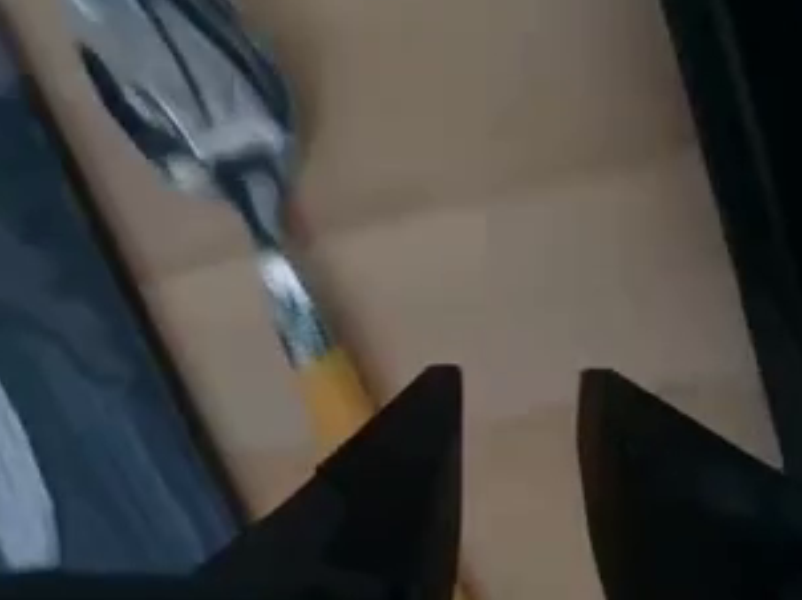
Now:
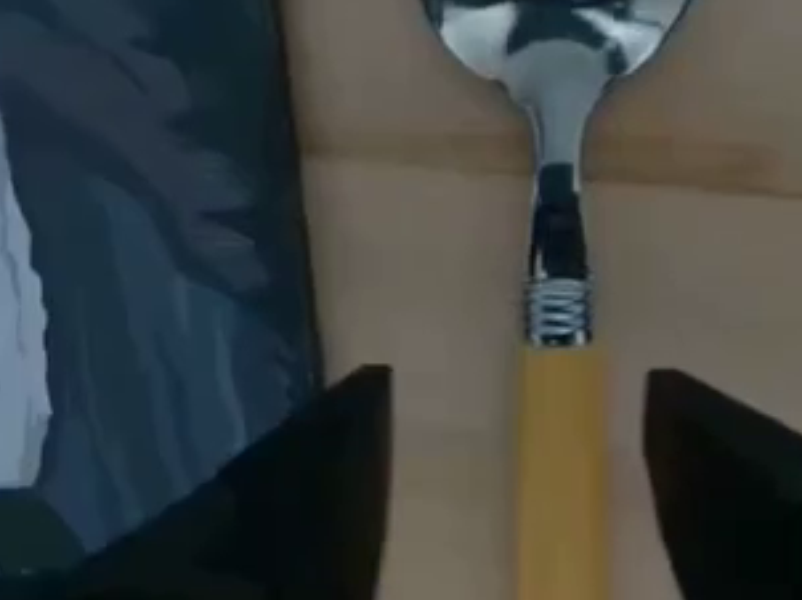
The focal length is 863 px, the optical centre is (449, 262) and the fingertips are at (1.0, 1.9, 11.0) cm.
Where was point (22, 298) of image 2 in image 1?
[11, 428]
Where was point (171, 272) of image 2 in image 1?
[85, 383]
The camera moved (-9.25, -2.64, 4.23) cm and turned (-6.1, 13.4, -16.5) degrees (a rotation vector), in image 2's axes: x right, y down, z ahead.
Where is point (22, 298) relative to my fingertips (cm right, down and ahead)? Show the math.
In image 1: (11, 428)
Lens distortion: small
With the camera's turn undone = (11, 428) rotated by (6.1, -13.4, 16.5) degrees = (-298, 171)
Disparity in x = -298 - 22 = -320 px
Pixels from centre = -298 - 449 = -747 px
Depth = (focal length * move right - pixels from centre * move ahead) / disparity = (863 * (-9.25) - (-747) * 4.23) / (-320) = (-7982.75 - (-3159.81)) / (-320) = -4822.94 / (-320) = 15.1 cm
Right of the camera = (x - centre x) * depth / focal length = (22 - 449) * 15.1 / 863 = -7.5 cm
Down from the camera = (y - centre y) * depth / focal length = (298 - 262) * 15.1 / 863 = 0.6 cm
Offset = (right, down, depth) - fingertips = (-7.5, 0.6, 15.1) - (1.0, 1.9, 11.0) = (-8.5, -1.3, 4.1) cm
Between the fingers? no
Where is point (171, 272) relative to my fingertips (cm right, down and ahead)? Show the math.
In image 1: (85, 383)
Lens distortion: small
With the camera's turn undone = (85, 383) rotated by (6.1, -13.4, 16.5) degrees = (-190, 147)
Disparity in x = -190 - 171 = -361 px
Pixels from centre = -190 - 449 = -639 px
Depth = (focal length * move right - pixels from centre * move ahead) / disparity = (863 * (-9.25) - (-639) * 4.23) / (-361) = (-7982.75 - (-2702.97)) / (-361) = -5279.78 / (-361) = 14.6 cm
Right of the camera = (x - centre x) * depth / focal length = (171 - 449) * 14.6 / 863 = -4.7 cm
Down from the camera = (y - centre y) * depth / focal length = (272 - 262) * 14.6 / 863 = 0.2 cm
Offset = (right, down, depth) - fingertips = (-4.7, 0.2, 14.6) - (1.0, 1.9, 11.0) = (-5.7, -1.7, 3.6) cm
Between the fingers? no
